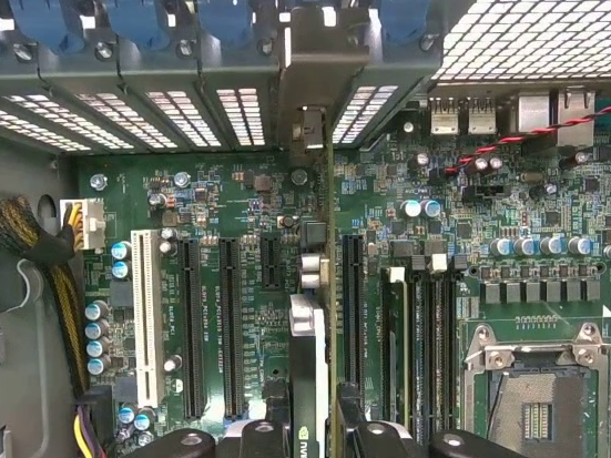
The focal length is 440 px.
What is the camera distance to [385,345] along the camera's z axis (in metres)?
0.221

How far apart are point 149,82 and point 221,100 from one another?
0.024m

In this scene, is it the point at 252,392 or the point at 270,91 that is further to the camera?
the point at 252,392

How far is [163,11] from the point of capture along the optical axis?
0.103 metres

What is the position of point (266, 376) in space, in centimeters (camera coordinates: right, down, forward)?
(-2.0, 7.5, 21.9)

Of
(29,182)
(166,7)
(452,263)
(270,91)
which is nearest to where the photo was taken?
(166,7)

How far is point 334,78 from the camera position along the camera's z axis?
4.70 inches

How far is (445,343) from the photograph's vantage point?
0.222m

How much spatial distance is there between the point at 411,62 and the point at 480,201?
13.0cm

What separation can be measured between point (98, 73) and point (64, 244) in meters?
0.083

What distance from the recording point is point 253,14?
107mm

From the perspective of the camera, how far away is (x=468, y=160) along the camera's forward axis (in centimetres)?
19.8

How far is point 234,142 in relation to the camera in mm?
200

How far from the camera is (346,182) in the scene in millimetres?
223

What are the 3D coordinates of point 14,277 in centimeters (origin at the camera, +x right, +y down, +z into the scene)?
(-11.5, 1.9, 16.6)

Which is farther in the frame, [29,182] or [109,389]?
[109,389]

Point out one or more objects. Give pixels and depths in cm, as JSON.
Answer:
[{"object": "thin dark gpu card", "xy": [312, 344], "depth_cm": 14.8}]

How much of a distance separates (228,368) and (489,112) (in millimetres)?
177
